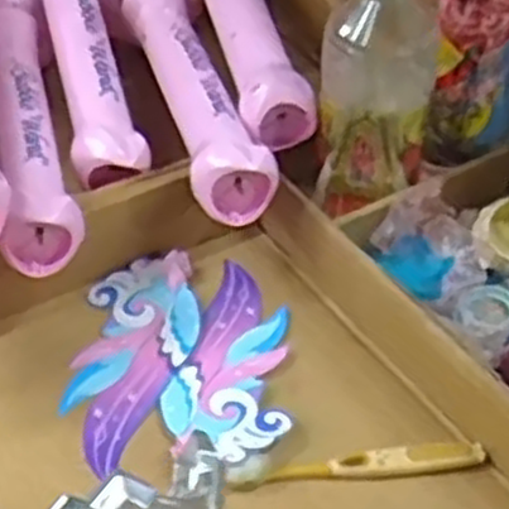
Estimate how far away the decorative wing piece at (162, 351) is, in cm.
55.2
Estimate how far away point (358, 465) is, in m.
0.487
